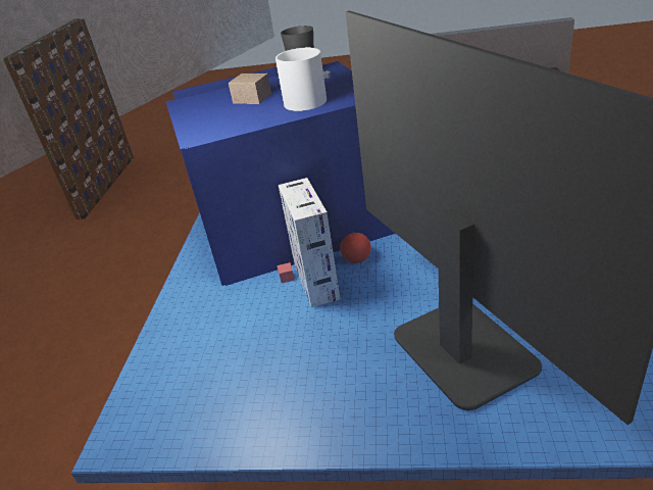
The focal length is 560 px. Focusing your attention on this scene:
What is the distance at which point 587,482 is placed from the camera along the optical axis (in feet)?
5.405

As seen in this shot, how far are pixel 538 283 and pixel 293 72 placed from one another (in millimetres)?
623

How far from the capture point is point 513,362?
3.034 ft

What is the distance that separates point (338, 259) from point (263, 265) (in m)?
0.165

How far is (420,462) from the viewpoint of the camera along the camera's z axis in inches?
31.83

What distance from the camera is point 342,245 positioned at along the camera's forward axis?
1.203 metres

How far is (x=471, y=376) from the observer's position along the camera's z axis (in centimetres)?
91.4

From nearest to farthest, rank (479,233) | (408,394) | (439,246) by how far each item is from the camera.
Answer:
(479,233) < (439,246) < (408,394)

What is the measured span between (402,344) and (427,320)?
76 millimetres

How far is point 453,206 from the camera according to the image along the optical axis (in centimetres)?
83.0

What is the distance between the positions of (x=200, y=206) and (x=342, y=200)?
0.986ft

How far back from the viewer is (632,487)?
161.8 cm

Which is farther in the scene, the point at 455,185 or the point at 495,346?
the point at 495,346

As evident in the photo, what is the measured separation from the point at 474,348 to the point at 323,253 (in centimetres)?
32.2

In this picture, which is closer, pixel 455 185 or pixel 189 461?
pixel 455 185

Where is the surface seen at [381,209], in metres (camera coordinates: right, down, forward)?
(0.104, -0.067, 1.067)

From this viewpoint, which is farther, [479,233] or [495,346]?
[495,346]

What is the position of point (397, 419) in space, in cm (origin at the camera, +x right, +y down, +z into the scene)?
(11.1, 27.3, 87.6)

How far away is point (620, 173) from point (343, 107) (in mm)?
649

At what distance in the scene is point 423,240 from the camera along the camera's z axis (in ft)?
3.126

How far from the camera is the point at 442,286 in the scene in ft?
2.933

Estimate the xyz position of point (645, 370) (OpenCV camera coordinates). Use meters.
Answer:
(0.346, 0.135, 0.606)

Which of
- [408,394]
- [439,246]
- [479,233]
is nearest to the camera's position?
[479,233]
